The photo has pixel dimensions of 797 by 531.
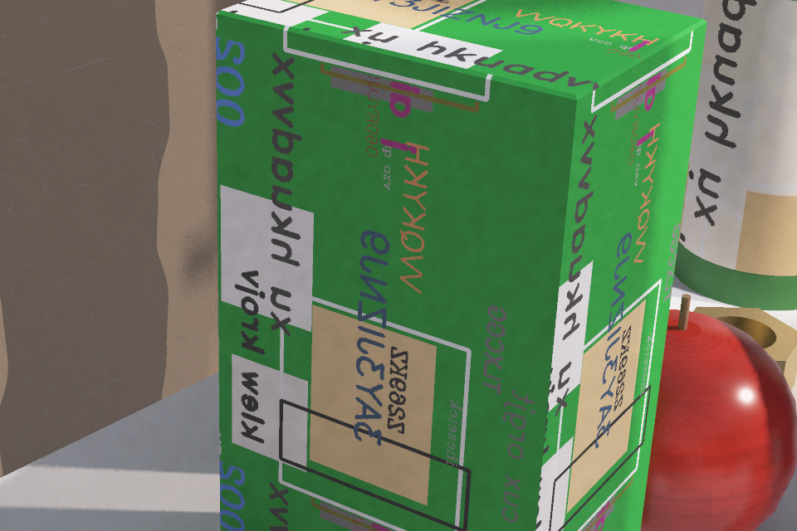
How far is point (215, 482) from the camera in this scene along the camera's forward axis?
487mm

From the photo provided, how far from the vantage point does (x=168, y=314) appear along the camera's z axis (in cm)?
95.4

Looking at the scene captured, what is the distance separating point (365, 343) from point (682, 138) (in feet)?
0.28

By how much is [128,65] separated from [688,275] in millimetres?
375

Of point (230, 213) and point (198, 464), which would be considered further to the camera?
point (198, 464)

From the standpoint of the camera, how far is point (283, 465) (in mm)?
388

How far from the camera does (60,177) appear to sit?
0.85m

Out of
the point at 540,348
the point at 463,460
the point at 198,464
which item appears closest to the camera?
the point at 540,348

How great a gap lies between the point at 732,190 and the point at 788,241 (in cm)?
2.9

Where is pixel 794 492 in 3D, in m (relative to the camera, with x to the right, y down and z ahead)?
(0.124, 0.071, 0.495)

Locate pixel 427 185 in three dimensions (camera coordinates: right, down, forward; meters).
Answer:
(0.006, -0.017, 0.334)

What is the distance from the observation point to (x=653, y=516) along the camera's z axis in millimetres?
430

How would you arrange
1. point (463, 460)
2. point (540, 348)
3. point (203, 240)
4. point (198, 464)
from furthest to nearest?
point (203, 240) > point (198, 464) > point (463, 460) > point (540, 348)

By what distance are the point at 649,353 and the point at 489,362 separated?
61mm

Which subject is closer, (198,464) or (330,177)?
(330,177)

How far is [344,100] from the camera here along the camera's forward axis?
0.34 meters

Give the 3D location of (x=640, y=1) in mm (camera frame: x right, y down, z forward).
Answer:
(568, -620, 3716)

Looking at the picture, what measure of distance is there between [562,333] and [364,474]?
0.224 ft

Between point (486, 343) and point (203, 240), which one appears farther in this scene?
point (203, 240)

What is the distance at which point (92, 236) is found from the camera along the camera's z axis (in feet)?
2.91

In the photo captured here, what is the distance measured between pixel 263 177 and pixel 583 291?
0.253ft

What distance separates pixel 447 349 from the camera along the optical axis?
1.138 ft

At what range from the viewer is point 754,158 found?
58.4cm
